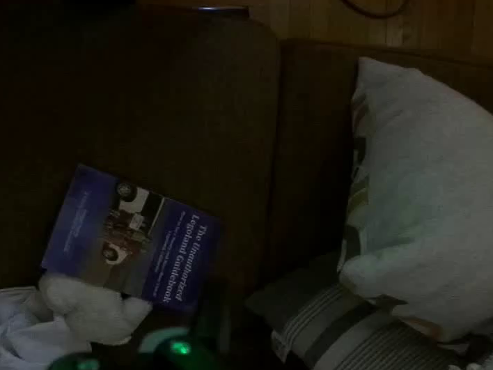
Q: how wide the blue booklet is? Use millimeters. Return JSON.
A: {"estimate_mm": 152}
Q: The teddy bear — how wide is it in reality? Use millimeters. Return JSON.
A: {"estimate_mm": 79}
Q: Identify the larger of the teddy bear and the blue booklet. Return JSON.
A: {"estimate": "blue booklet"}
Q: Next: the striped cushion @ (369, 359) or the pale cushion @ (445, 216), which is closer to the camera? Return JSON.
A: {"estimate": "pale cushion"}
Q: Say the depth of the crumpled white cloth. Use millimeters. Return JSON.
A: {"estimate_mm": 687}
